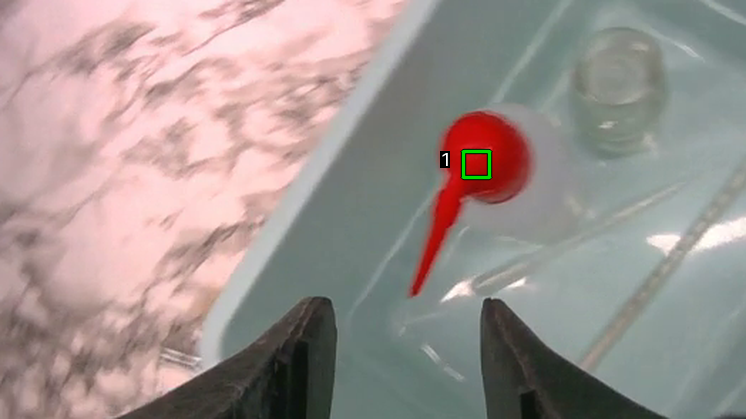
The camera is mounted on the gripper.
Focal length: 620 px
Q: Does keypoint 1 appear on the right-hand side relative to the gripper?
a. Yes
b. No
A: a. Yes
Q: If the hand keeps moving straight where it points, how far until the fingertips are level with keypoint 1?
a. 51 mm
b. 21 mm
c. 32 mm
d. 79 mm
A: d. 79 mm
